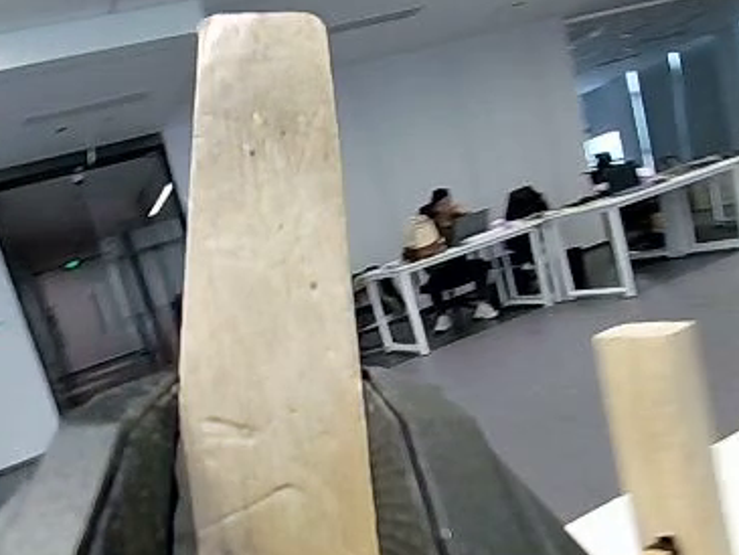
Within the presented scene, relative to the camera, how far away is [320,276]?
0.097 m

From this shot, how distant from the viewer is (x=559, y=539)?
2.34 inches

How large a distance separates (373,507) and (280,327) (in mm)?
30

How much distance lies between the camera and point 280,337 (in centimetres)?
9.1

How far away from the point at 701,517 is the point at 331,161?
252mm

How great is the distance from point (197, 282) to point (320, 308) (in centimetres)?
2.0

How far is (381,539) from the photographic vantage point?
3.00 inches

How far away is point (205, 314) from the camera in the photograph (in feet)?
0.303

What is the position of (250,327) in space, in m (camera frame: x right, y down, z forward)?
(-0.018, 0.007, 0.092)

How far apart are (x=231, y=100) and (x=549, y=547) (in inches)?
3.53

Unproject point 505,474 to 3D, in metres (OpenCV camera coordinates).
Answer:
(0.015, 0.021, 0.066)

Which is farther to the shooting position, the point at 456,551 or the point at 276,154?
the point at 276,154

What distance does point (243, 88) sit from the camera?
11.5cm

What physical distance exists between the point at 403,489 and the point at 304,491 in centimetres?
1.8

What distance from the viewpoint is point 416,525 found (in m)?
0.063

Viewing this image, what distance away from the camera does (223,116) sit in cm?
11.1

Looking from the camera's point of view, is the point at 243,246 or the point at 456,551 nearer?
the point at 456,551

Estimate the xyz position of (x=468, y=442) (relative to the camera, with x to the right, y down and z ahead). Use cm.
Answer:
(1.2, 1.9, 7.1)

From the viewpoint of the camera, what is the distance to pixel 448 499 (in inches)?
2.42

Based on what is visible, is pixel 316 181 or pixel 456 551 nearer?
pixel 456 551
